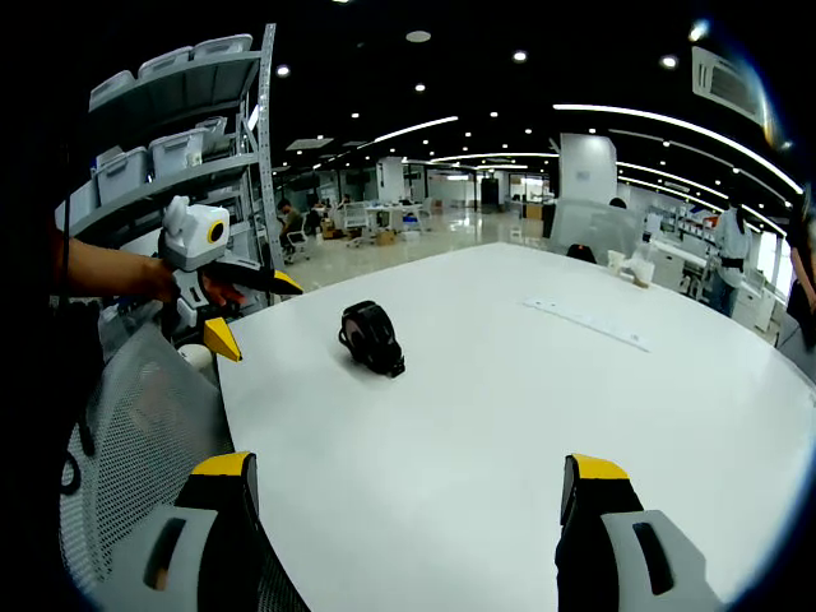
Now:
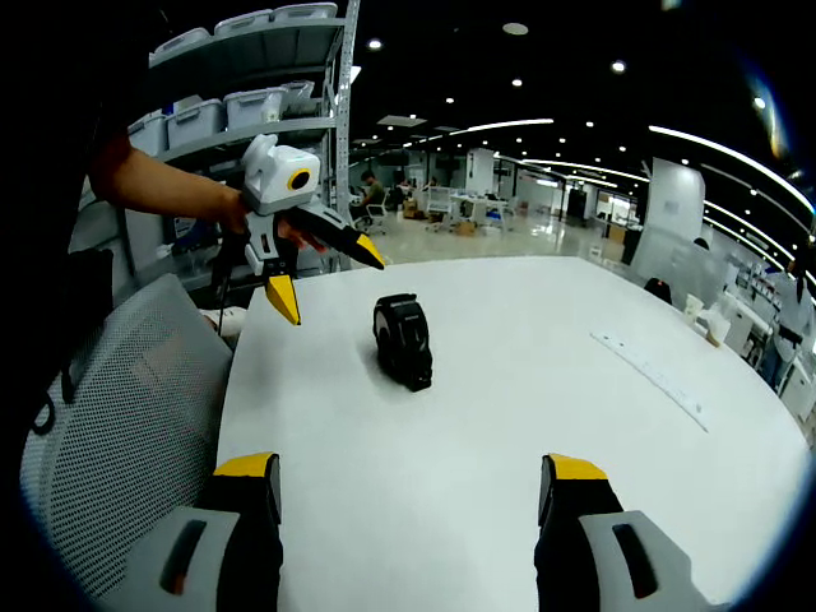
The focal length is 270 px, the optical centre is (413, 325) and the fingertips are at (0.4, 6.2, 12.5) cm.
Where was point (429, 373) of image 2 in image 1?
[401, 360]
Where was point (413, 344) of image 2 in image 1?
[384, 339]
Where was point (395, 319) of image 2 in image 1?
[366, 322]
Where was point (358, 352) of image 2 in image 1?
[333, 358]
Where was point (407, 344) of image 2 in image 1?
[380, 340]
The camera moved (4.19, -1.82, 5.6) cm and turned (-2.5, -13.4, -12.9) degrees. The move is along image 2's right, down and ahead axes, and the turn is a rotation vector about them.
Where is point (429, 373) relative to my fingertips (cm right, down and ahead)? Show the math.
In image 1: (401, 360)
Lens distortion: small
With the camera's turn undone = (401, 360) rotated by (2.5, 13.4, 12.9) degrees = (458, 352)
Disparity in x = 458 - 429 = 29 px
Pixels from centre = 458 - 413 = 45 px
Depth = (focal length × move right - pixels from centre × move ahead) / disparity = (270 × 4.19 - 45 × 5.6) / 29 = (1131.3 - 252) / 29 = 879.3 / 29 = 30.3 cm
Right of the camera = (x - centre x) × depth / focal length = (429 - 413) × 30.3 / 270 = 1.8 cm
Down from the camera = (y - centre y) × depth / focal length = (373 - 325) × 30.3 / 270 = 5.4 cm
Offset = (right, down, depth) - fingertips = (1.8, 5.4, 30.3) - (0.4, 6.2, 12.5) = (1.4, -0.8, 17.8) cm
Would closing now pinch that exact spot? no
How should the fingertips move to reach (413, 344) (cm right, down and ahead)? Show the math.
In image 1: (384, 339)
Lens distortion: small
With the camera's turn undone = (384, 339) rotated by (2.5, 13.4, 12.9) degrees = (446, 328)
Disparity in x = 446 - 413 = 33 px
Pixels from centre = 446 - 413 = 33 px
Depth = (focal length × move right - pixels from centre × move ahead) / disparity = (270 × 4.19 - 33 × 5.6) / 33 = (1131.3 - 184.8) / 33 = 946.5 / 33 = 28.7 cm
Right of the camera = (x - centre x) × depth / focal length = (413 - 413) × 28.7 / 270 = 0.0 cm
Down from the camera = (y - centre y) × depth / focal length = (344 - 325) × 28.7 / 270 = 2.0 cm
Offset = (right, down, depth) - fingertips = (0.0, 2.0, 28.7) - (0.4, 6.2, 12.5) = (-0.4, -4.2, 16.2) cm
Would closing now pinch that exact spot? no
